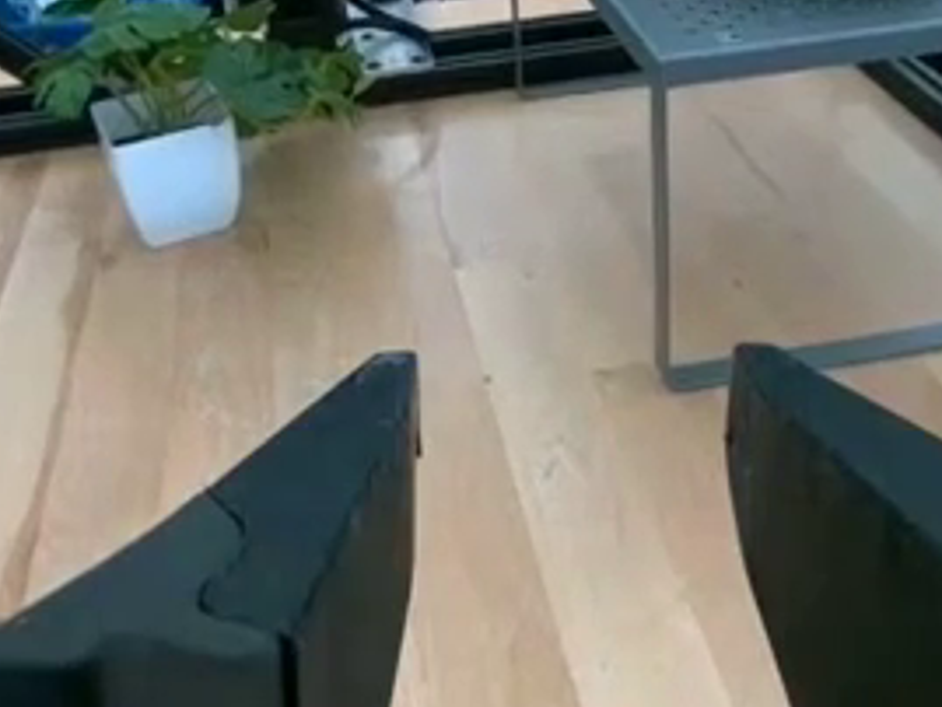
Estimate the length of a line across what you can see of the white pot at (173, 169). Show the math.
Actual size ≈ 6.3 cm
Edge pixels: (116, 178), (234, 146)
Size in pixels = √((234 - 116)² + (178 - 146)²) = 122 px
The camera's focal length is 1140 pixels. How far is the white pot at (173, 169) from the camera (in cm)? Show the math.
Depth = focal length × actual size / size in pixels = 1140 × 6.3 / 122 = 58.9 cm
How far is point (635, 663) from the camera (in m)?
0.371
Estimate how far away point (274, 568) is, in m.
0.063
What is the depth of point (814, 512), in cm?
8.4
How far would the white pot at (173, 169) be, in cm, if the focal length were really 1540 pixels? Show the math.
Depth = focal length × actual size / size in pixels = 1540 × 6.3 / 122 = 79.5 cm
